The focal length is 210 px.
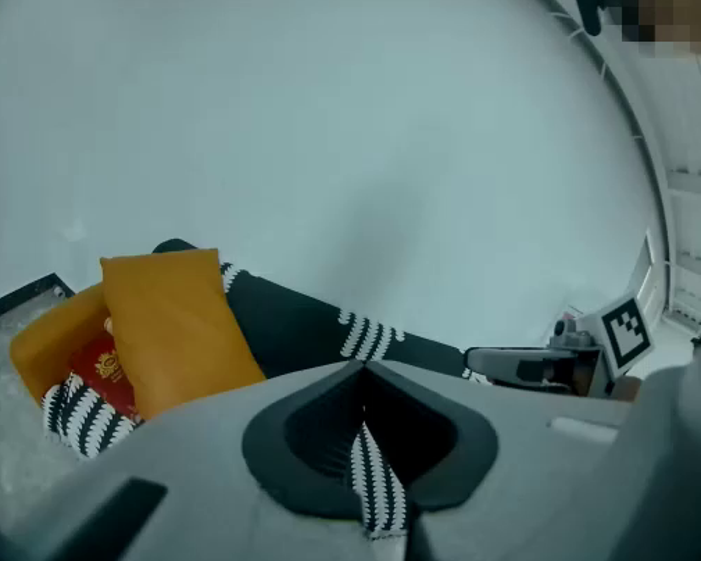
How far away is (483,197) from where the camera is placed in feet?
2.46

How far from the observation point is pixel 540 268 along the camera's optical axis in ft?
2.96

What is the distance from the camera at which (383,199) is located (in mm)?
728

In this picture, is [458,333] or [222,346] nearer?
[222,346]

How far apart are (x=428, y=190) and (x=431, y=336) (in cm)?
67.0

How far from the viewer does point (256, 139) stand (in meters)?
0.61

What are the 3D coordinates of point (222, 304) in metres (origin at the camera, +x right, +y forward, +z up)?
(-0.419, 0.638, -0.085)

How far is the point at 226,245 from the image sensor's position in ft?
2.43

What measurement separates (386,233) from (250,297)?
1.866ft

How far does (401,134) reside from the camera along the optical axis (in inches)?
25.39

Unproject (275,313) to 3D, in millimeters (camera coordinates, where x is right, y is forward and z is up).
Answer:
(-285, 779, -126)

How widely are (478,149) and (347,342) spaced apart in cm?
96.7

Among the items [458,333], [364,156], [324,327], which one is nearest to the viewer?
[364,156]

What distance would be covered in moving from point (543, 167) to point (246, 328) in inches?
60.38

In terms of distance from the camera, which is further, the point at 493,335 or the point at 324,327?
the point at 493,335

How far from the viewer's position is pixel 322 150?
65.2 cm

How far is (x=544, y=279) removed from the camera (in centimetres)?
93.3

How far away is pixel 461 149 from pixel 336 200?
54.5 cm

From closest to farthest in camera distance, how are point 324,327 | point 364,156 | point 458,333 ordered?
point 364,156 < point 324,327 < point 458,333

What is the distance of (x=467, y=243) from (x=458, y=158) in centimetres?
35.8

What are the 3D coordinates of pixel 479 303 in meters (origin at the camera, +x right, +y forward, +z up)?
(0.633, 0.928, -0.122)

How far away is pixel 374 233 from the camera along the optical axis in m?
0.77

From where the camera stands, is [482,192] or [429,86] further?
[482,192]
